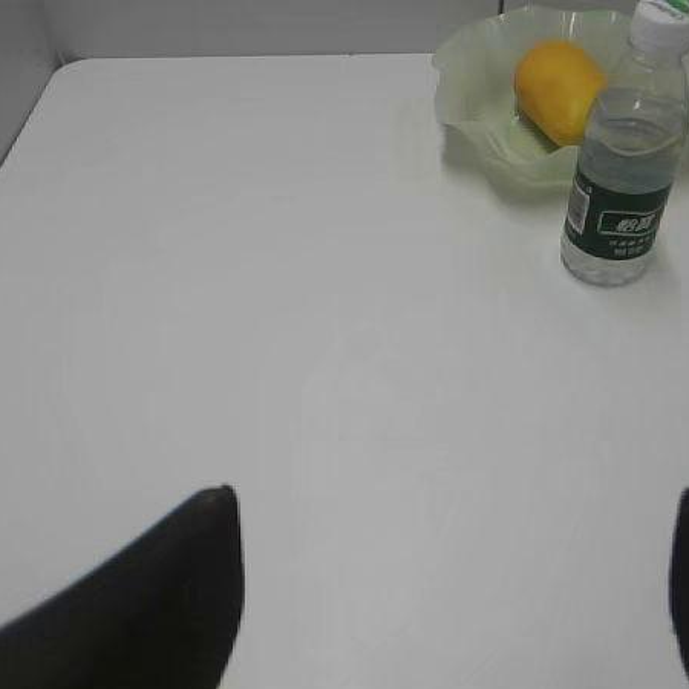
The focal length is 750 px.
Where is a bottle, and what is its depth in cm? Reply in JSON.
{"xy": [636, 138], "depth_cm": 40.8}
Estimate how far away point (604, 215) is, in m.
0.45
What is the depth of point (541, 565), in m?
0.36
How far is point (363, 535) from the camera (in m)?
0.37
